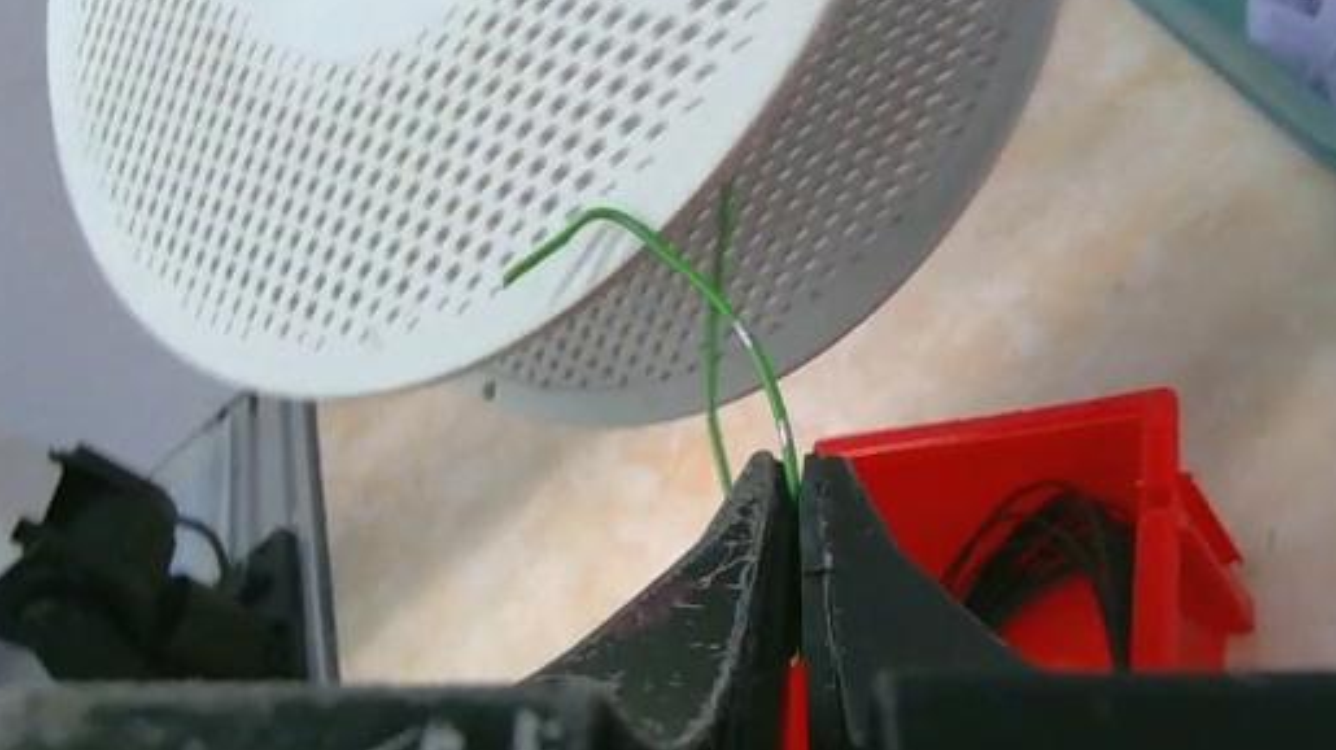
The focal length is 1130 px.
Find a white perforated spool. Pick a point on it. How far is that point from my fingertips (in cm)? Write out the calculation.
Where the fingertips would meet: at (806, 477), depth ~ 14.9 cm
White perforated spool: at (725, 1), depth ~ 14.9 cm
Ahead = object depth - fingertip depth = 14.9 - 14.9 = 0.0 cm
Right of the fingertips ~ -1.1 cm
Down from the fingertips ~ -6.3 cm
Straight-line distance = sqrt(ahead**2 + right**2 + down**2) = sqrt(0.0**2 + (-1.1)**2 + (-6.3)**2) = 6.4 cm
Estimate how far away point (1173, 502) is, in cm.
28.5
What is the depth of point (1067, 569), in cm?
36.2
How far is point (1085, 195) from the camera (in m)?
0.491
